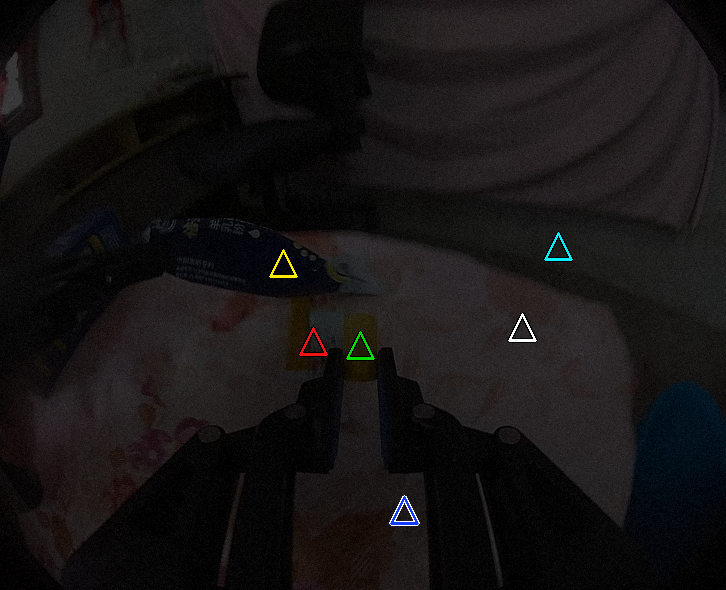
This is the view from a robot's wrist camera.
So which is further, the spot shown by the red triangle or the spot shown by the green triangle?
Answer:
spot shown by the red triangle
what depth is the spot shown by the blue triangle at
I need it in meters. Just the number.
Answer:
0.092
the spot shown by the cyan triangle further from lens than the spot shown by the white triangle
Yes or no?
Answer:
yes
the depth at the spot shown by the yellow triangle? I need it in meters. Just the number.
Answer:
0.147
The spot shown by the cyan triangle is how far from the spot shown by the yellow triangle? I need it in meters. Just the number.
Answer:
1.051
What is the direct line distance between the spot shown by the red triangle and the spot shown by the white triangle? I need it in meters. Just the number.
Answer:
0.137
